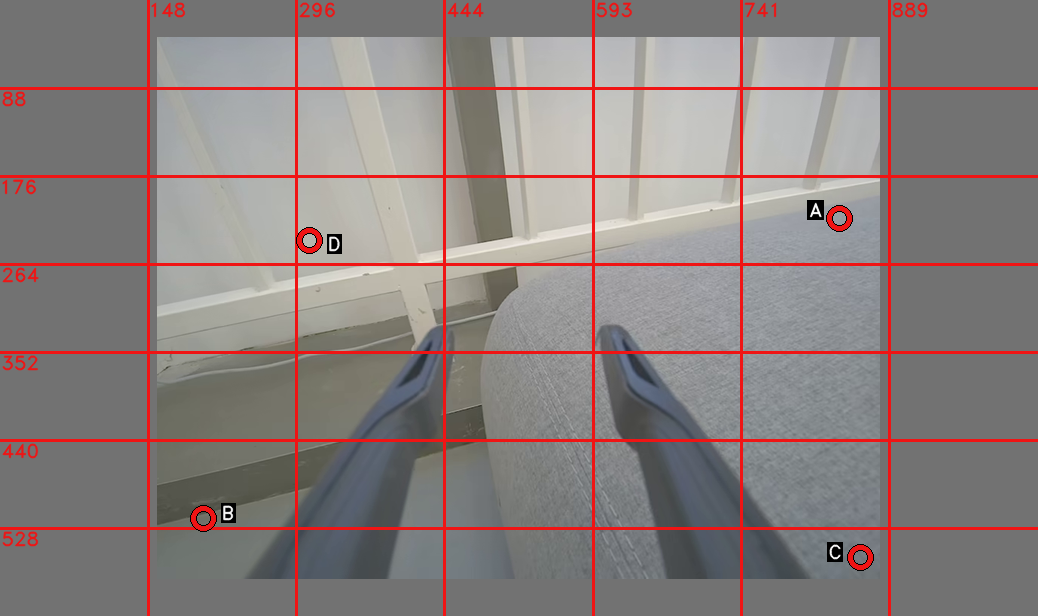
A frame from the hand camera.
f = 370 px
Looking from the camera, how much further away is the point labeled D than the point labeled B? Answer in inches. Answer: 9.7
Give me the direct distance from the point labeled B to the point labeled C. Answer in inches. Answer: 28.3
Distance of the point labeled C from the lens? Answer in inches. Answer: 4.2
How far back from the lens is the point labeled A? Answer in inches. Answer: 11.4
